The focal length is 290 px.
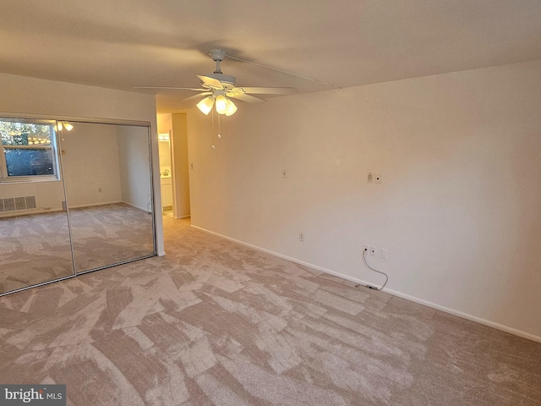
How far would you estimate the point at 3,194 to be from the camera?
3105 millimetres

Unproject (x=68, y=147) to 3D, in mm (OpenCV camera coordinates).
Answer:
(-2358, -648, 3424)

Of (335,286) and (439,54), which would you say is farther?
(335,286)

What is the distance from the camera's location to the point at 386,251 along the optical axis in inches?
127

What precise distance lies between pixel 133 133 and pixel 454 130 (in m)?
3.71

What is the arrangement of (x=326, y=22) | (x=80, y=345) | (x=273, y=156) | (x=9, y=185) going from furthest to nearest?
(x=273, y=156) > (x=9, y=185) > (x=80, y=345) > (x=326, y=22)

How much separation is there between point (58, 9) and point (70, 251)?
2965mm

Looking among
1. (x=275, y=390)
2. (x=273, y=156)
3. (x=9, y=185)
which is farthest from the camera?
(x=273, y=156)

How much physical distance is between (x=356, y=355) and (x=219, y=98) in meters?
2.23

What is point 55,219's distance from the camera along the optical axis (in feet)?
11.4

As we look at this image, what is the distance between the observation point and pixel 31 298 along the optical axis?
3.07m

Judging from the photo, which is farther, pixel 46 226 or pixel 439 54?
pixel 46 226

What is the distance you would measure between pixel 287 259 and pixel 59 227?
9.60 ft

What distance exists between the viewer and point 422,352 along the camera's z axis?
2.32 metres

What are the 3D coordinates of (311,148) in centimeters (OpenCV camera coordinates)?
(52, -69, 372)

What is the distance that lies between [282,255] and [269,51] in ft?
9.52

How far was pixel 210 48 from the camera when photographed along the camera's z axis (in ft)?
6.80

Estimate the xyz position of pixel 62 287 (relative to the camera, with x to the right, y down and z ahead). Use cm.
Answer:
(-236, 96, 333)

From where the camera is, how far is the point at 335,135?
3461 mm

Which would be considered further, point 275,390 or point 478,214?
point 478,214

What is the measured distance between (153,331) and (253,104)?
3.16 metres

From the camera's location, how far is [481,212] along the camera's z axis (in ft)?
8.53

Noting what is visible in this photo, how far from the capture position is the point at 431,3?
55.9 inches
